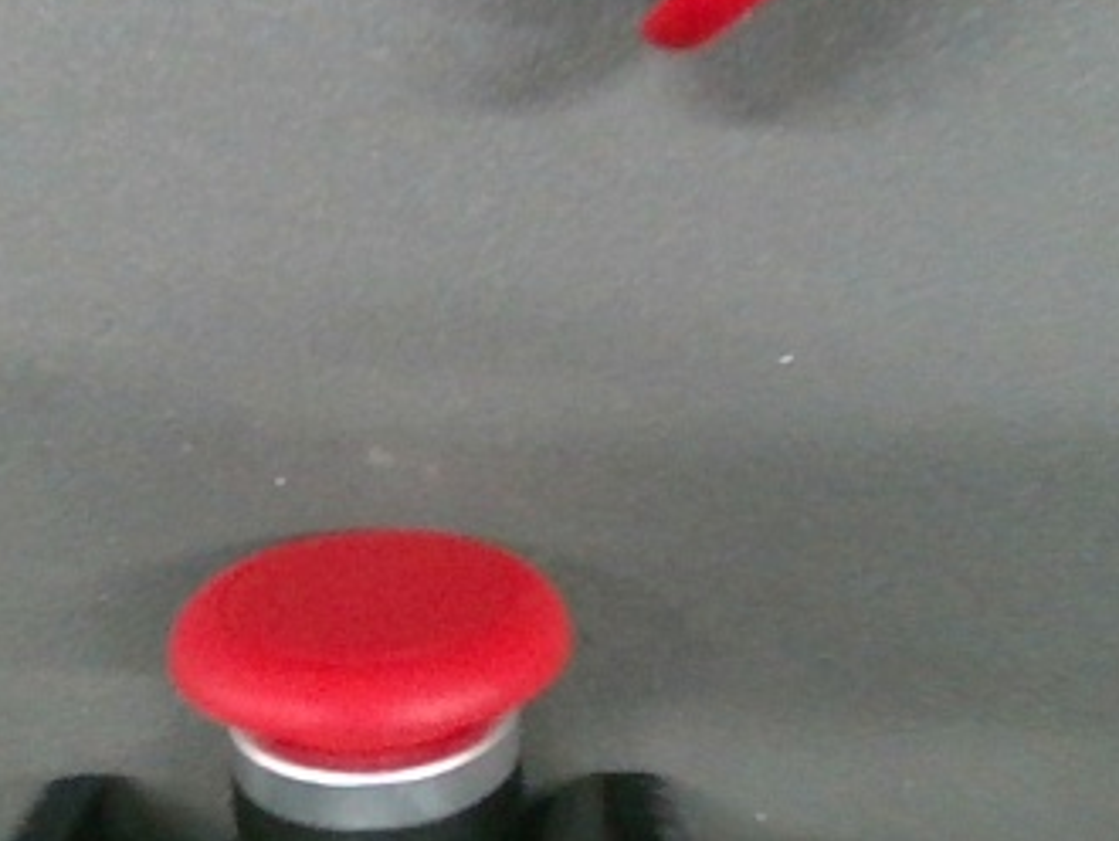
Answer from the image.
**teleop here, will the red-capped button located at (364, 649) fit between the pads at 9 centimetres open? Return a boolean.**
true

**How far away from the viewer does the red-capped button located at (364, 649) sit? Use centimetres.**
12.4

